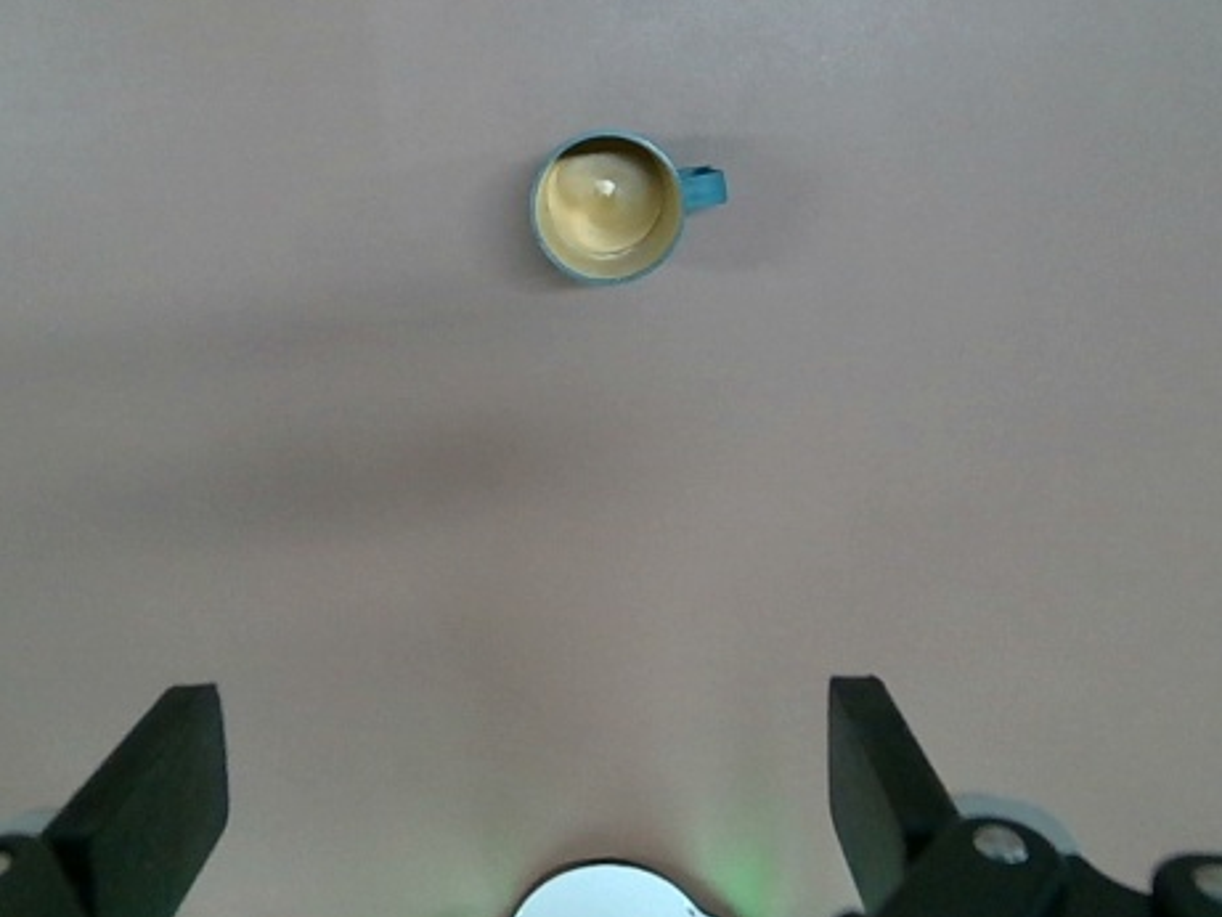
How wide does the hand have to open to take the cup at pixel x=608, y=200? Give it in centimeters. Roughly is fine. Roughly 9 cm.
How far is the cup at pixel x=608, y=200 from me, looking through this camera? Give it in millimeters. 637 mm, roughly.
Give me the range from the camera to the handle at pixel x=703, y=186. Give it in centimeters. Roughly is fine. Close to 61 cm.
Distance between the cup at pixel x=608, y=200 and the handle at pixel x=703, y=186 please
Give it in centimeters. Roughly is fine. Close to 6 cm.
